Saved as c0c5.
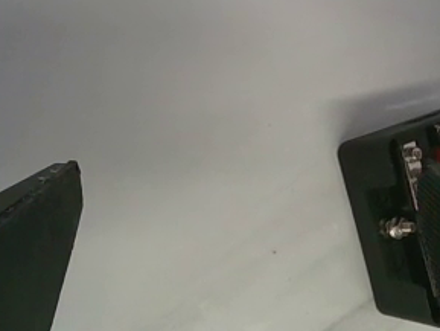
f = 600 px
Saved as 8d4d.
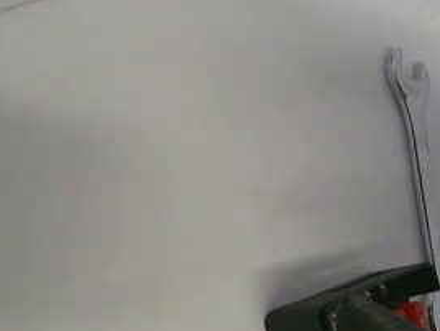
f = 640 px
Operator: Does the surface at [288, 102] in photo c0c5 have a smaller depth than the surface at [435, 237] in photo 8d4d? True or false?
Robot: true
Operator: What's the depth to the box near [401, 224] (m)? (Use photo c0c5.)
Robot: 0.264 m
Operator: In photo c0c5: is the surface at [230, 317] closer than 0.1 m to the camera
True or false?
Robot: false
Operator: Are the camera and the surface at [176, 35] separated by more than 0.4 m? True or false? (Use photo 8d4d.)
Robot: false
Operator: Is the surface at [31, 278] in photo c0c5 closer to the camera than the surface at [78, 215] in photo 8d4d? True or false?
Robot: true
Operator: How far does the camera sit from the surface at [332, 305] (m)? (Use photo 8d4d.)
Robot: 0.273 m
